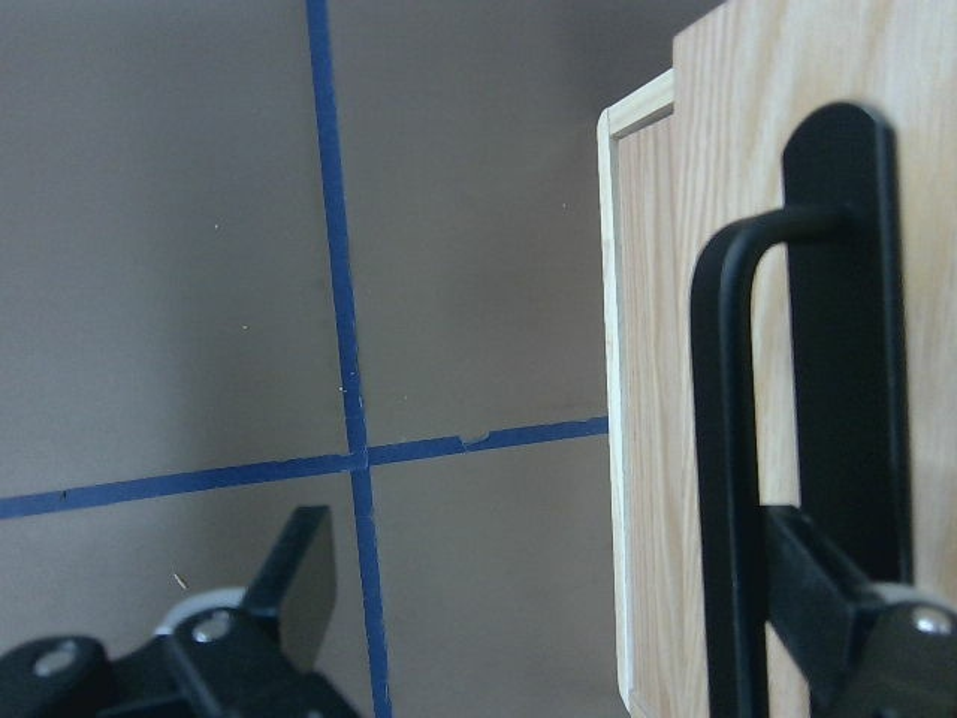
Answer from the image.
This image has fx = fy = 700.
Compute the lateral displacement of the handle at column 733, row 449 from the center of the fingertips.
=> Right 37 mm.
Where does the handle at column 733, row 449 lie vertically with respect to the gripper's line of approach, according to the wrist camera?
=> Up 24 mm.
